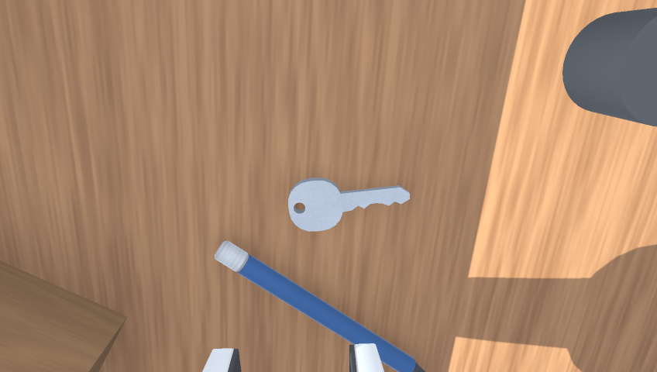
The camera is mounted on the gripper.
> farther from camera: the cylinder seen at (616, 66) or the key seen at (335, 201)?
the key
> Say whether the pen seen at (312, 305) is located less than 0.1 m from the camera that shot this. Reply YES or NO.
NO
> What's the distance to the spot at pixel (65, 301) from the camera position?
0.145 m
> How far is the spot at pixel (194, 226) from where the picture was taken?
0.142 m
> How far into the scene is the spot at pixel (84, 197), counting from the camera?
0.138 m
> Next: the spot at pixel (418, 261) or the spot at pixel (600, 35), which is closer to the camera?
the spot at pixel (600, 35)
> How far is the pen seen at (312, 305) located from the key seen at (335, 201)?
0.039 m
